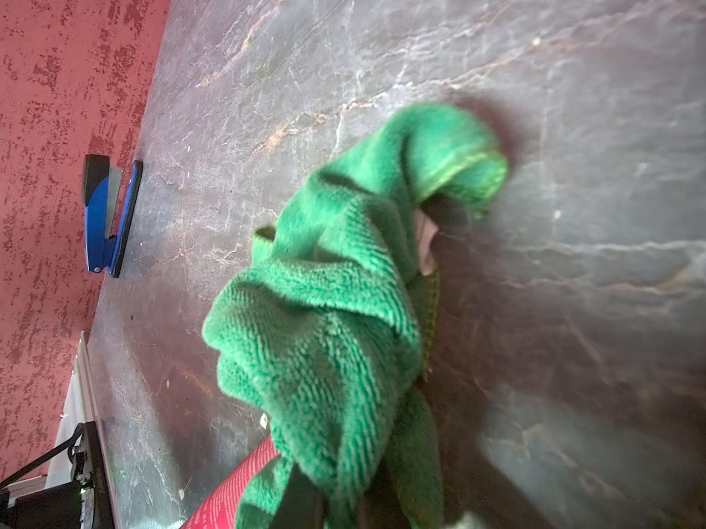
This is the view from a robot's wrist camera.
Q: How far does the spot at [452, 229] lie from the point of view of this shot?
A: The spot at [452, 229] sits about 11.0cm away.
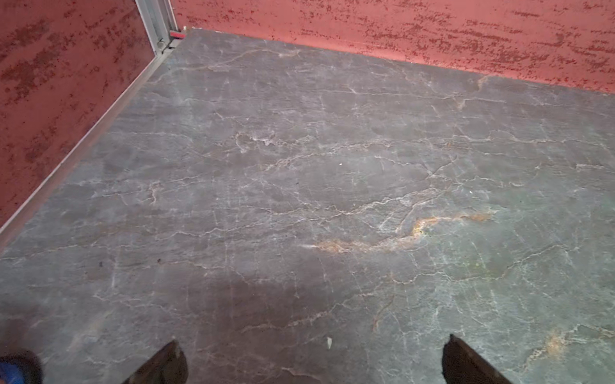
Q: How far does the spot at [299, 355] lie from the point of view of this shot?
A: The spot at [299, 355] sits about 16.1cm away.
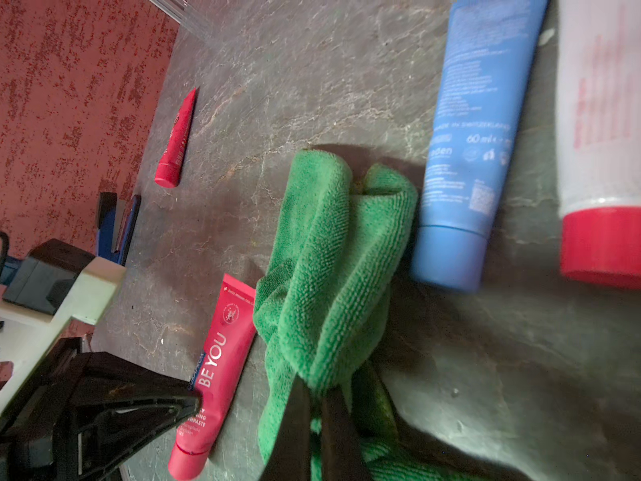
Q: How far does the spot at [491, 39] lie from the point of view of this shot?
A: The spot at [491, 39] sits about 12.8cm away.
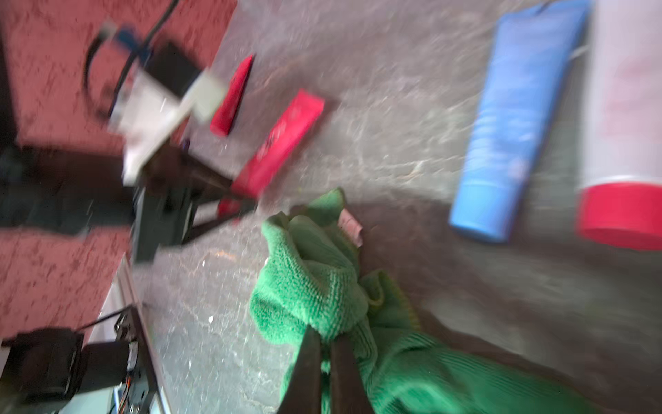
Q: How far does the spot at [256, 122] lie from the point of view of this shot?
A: The spot at [256, 122] sits about 35.6cm away.
